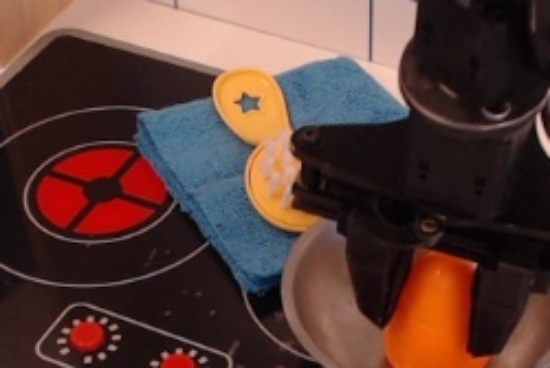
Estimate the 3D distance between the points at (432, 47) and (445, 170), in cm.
4.1
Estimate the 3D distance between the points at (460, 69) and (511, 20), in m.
0.02
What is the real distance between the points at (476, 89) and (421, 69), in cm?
1.9
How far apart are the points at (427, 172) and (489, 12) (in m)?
0.07
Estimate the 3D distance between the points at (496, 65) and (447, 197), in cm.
5.8
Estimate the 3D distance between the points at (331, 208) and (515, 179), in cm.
5.8
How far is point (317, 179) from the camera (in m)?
0.41
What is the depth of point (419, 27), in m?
0.34
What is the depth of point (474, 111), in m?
0.34
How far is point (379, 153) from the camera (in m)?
0.39
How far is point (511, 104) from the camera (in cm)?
34.3
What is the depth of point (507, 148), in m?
0.36
